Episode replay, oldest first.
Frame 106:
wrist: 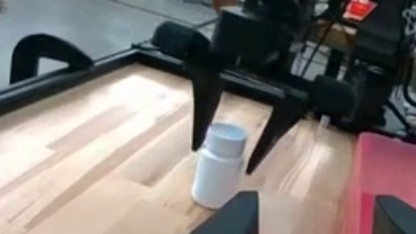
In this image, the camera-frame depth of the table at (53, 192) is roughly 17.6 in.
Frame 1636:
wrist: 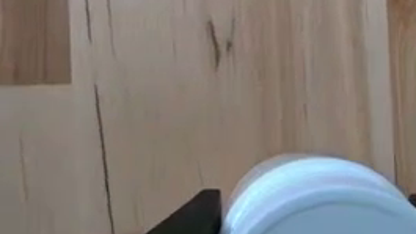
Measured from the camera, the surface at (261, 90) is 5.8 in away.
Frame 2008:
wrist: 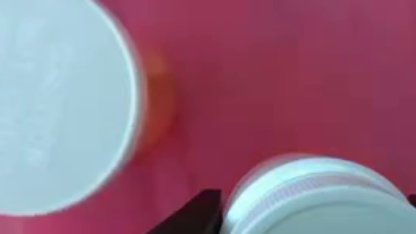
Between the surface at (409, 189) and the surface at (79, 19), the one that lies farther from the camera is the surface at (409, 189).
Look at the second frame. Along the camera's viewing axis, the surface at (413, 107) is 6.0 in out.
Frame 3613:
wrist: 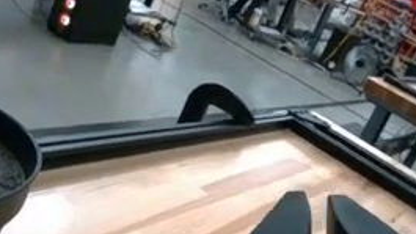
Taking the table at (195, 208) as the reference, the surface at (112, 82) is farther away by 113.8 in.
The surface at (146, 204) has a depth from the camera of 18.5 in.
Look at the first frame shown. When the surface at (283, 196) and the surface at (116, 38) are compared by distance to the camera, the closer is the surface at (283, 196).
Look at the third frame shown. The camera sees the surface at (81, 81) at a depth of 3.8 in.
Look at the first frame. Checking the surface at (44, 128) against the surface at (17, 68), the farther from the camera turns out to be the surface at (17, 68).
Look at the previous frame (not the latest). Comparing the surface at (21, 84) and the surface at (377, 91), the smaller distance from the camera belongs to the surface at (21, 84).
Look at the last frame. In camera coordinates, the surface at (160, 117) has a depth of 124.4 in.
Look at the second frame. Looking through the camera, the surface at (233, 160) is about 5.8 in away.
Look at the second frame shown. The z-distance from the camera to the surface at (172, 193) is 5.7 in.
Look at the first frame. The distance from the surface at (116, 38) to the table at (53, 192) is 145.9 in.
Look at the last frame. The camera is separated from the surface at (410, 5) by 187.2 in.
